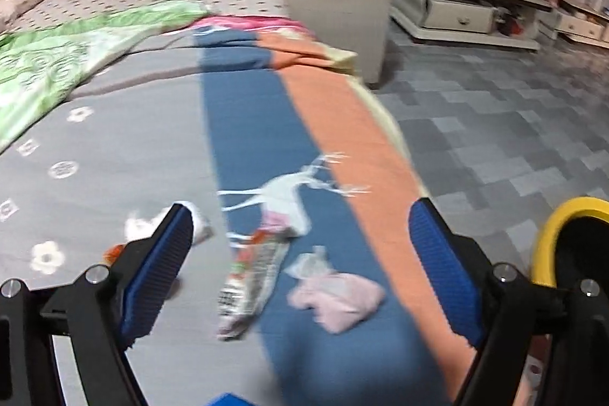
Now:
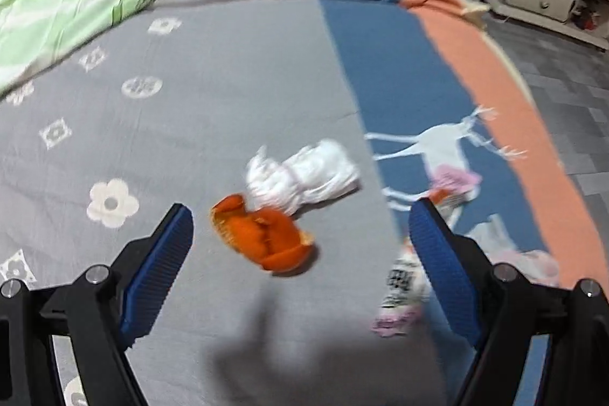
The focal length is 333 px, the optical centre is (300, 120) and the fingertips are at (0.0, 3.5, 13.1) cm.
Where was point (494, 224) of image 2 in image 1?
[316, 253]
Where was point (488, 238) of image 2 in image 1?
[305, 267]
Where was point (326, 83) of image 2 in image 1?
[194, 152]
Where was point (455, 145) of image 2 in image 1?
[291, 191]
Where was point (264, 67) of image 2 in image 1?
[150, 145]
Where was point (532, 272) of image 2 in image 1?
[338, 292]
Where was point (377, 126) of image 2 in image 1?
[228, 184]
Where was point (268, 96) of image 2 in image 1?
[150, 169]
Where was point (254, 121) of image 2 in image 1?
[140, 189]
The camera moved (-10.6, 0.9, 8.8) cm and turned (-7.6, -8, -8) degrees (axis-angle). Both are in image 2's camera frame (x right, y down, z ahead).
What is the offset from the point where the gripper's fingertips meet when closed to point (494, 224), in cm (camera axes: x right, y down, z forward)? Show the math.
In image 1: (316, 253)
Lens distortion: too large to triangulate
Depth by eye: about 21.2 cm
Right of the camera: about 14.7 cm
Down from the camera: about 7.9 cm
Offset = (right, down, depth) - fingertips = (14.7, 7.9, 21.2) - (0.0, 3.5, 13.1) = (14.7, 4.4, 8.1) cm
Is that point where the fingertips would close? no
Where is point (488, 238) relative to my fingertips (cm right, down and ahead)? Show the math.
In image 1: (305, 267)
Lens distortion: too large to triangulate
Depth by eye: about 20.4 cm
Right of the camera: about 13.7 cm
Down from the camera: about 8.7 cm
Offset = (right, down, depth) - fingertips = (13.7, 8.7, 20.4) - (0.0, 3.5, 13.1) = (13.7, 5.2, 7.3) cm
Is that point where the fingertips would close? no
